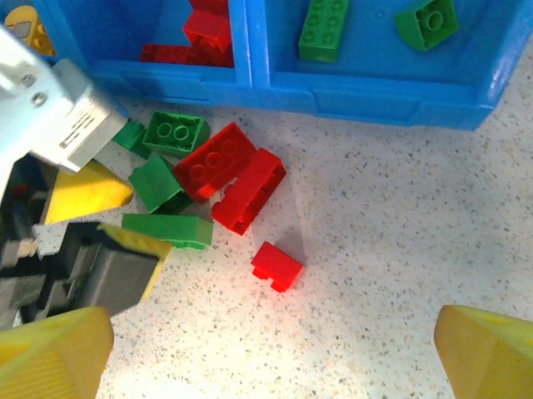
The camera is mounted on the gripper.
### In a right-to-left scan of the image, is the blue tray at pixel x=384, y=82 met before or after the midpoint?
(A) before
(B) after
A

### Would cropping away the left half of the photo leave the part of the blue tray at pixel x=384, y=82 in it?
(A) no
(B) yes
B

